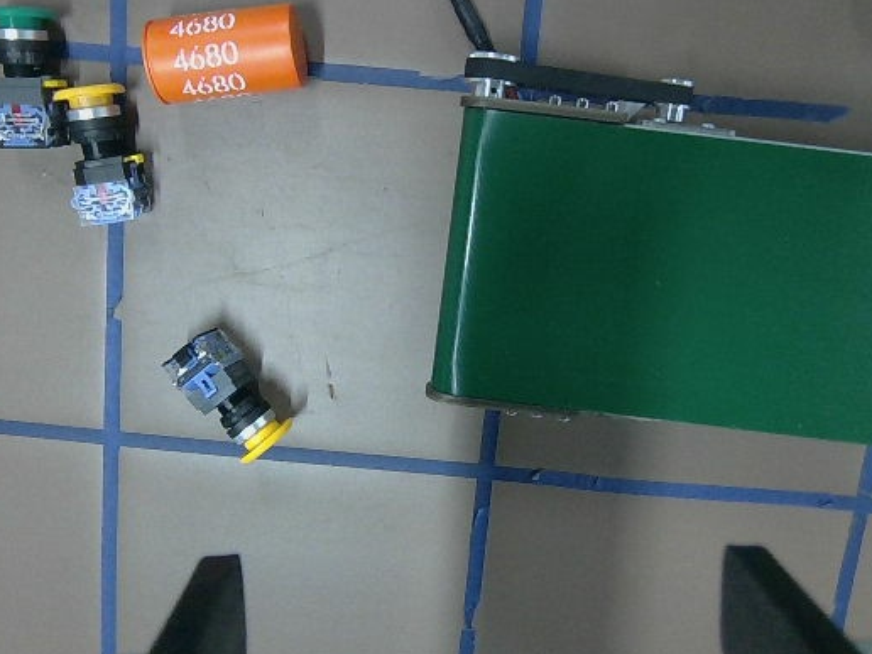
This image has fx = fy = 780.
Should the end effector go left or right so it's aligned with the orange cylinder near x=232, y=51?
To grasp the orange cylinder near x=232, y=51, the jaws have to slide left.
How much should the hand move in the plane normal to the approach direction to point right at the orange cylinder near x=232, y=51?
The alignment correction needed for the orange cylinder near x=232, y=51 in the gripper's own frame is 11.1 centimetres left and 15.2 centimetres up.
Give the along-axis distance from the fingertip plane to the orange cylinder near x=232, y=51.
The approach depth from the fingertips to the orange cylinder near x=232, y=51 is about 27.2 centimetres.
